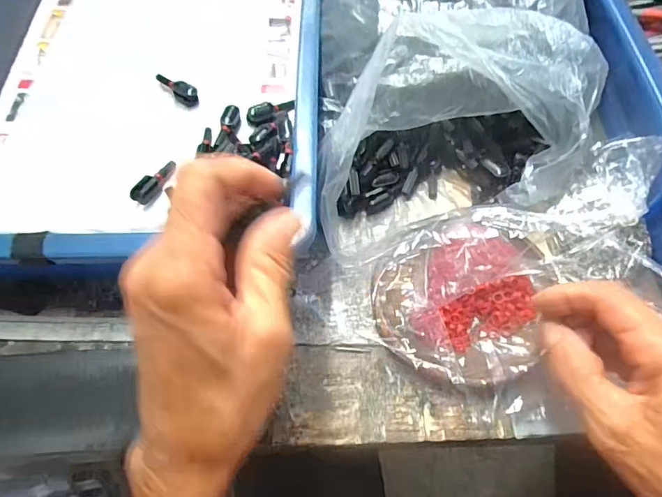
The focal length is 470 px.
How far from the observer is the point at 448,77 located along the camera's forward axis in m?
0.299

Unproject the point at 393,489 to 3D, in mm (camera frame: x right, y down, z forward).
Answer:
(109, 418, 814)

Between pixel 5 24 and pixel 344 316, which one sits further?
pixel 5 24

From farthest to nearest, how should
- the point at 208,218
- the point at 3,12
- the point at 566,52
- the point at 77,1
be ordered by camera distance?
the point at 77,1
the point at 3,12
the point at 566,52
the point at 208,218

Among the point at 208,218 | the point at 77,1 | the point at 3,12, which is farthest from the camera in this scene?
the point at 77,1

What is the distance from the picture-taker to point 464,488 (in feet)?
2.690

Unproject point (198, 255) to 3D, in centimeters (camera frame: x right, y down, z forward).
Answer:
(-4.5, 0.2, 15.8)

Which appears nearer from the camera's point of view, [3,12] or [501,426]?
[501,426]

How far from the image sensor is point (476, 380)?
0.264m

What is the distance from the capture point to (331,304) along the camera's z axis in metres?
0.315

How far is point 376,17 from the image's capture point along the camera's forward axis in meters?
0.317

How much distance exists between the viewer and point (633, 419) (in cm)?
19.7

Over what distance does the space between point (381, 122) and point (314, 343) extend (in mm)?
153

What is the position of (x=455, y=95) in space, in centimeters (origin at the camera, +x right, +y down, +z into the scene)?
(8.1, -10.0, 30.7)

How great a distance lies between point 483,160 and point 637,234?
0.355ft

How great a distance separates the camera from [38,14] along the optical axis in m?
0.439

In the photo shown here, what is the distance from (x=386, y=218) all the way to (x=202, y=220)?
20.1 centimetres

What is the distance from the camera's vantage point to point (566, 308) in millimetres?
235

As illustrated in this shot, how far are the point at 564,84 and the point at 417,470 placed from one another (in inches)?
28.70

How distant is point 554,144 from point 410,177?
0.321 feet

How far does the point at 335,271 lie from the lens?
326 millimetres

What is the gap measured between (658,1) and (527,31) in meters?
0.139

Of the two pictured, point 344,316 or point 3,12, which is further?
point 3,12
